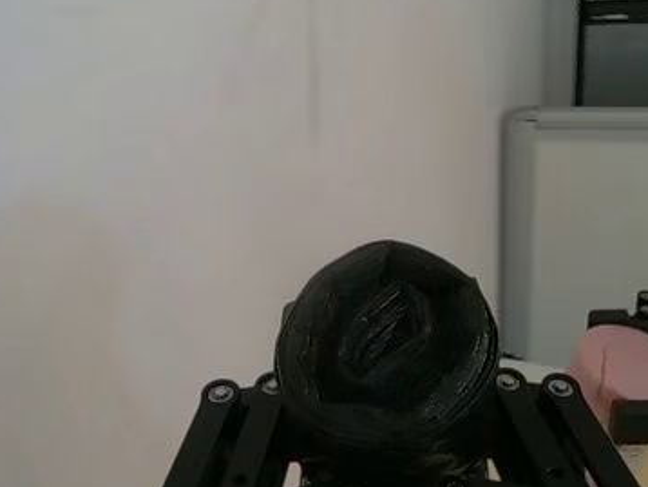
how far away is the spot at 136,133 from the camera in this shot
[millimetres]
263
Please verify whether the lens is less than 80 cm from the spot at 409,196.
Yes
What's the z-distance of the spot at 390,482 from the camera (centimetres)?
13
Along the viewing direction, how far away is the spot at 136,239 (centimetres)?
27
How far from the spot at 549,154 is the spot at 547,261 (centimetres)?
13
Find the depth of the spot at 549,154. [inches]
32
